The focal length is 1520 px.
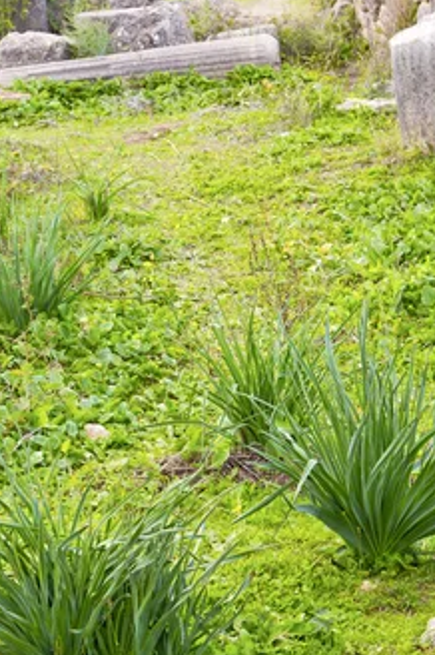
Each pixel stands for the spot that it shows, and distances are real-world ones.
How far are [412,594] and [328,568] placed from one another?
285 millimetres

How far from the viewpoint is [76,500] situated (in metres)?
5.17

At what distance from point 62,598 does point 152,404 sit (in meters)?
2.49

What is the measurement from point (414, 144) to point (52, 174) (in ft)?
7.70

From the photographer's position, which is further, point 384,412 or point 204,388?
point 204,388

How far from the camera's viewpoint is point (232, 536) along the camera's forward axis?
14.5ft

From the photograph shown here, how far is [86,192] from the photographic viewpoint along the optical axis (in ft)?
29.6

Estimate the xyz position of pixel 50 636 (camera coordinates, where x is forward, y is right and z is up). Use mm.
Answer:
(3771, -409, -754)

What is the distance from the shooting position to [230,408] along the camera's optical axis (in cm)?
541

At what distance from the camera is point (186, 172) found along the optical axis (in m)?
10.3

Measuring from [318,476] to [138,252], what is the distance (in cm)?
400

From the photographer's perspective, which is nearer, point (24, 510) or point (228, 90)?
point (24, 510)

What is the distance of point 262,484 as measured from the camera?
5278 mm

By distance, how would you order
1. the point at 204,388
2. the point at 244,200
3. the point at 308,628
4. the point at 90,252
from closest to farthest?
the point at 308,628 → the point at 204,388 → the point at 90,252 → the point at 244,200

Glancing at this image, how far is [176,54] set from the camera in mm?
13871

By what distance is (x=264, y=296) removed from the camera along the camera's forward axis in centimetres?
737

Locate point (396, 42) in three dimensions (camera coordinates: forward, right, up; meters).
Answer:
(9.83, 1.17, 1.86)

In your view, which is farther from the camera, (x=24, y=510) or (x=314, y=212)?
(x=314, y=212)

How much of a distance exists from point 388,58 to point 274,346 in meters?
7.58

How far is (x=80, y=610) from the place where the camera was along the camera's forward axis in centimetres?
380

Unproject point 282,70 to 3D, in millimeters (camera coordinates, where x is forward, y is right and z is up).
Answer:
(13847, 598, 2360)

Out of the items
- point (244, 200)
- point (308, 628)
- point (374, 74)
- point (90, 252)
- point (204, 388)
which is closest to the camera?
point (308, 628)

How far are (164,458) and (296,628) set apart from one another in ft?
5.16
